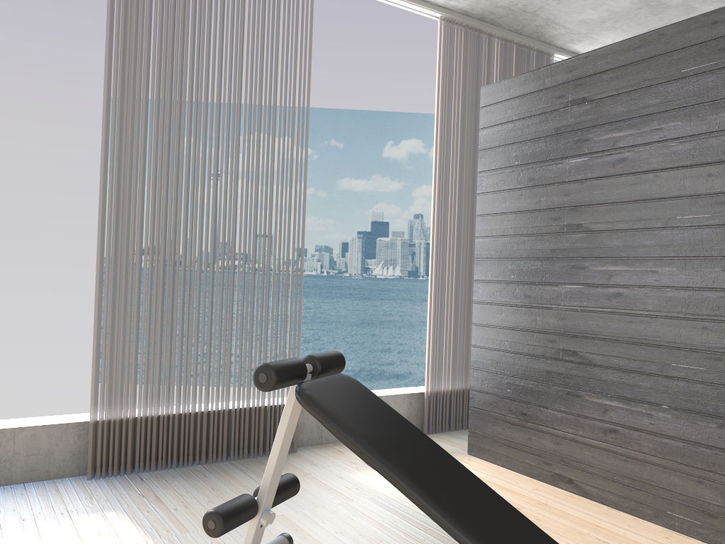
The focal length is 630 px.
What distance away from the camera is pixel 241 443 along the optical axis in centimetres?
338

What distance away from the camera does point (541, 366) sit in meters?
3.22

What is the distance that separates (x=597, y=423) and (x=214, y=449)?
192cm

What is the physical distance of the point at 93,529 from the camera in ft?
7.90

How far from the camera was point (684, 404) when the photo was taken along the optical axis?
2588 millimetres

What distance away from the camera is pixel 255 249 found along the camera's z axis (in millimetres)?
3408

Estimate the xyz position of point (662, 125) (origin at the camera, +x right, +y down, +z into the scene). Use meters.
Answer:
(1.30, -0.63, 2.72)

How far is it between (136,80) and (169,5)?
44cm

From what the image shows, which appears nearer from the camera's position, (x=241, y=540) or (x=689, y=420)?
(x=241, y=540)

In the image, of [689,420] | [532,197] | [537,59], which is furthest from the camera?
[537,59]

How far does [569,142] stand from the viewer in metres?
3.13

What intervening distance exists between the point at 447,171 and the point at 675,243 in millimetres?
1780

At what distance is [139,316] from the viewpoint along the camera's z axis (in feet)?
10.2

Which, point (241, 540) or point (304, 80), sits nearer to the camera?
point (241, 540)

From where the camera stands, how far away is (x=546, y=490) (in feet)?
10.1

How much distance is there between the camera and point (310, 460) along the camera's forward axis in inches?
134

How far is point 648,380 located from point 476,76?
242 centimetres

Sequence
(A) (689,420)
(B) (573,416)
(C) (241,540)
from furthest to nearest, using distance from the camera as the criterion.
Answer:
(B) (573,416), (A) (689,420), (C) (241,540)

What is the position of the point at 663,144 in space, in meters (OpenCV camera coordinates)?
(1.30, -0.55, 2.71)

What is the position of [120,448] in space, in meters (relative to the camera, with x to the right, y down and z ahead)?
(-1.18, 0.86, 3.08)

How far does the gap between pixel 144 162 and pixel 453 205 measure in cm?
201

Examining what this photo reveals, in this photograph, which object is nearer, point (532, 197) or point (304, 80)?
point (532, 197)

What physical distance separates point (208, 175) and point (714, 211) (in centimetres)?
235
